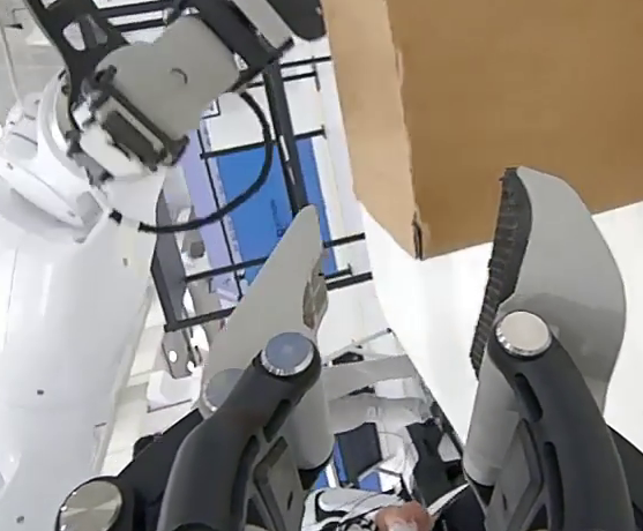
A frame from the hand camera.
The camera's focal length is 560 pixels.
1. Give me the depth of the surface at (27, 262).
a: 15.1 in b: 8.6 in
a
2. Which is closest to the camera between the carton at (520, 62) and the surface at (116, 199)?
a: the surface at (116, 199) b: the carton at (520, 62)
b
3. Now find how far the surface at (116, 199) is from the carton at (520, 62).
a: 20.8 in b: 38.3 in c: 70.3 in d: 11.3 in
d
